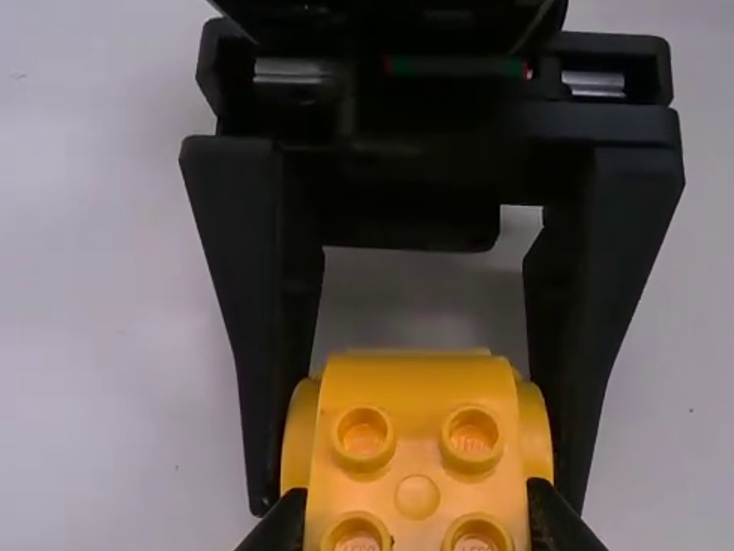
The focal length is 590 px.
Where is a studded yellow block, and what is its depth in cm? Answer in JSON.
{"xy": [412, 449], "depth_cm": 8.7}
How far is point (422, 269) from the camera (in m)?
0.184
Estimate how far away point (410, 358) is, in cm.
10.1
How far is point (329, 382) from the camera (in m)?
0.095
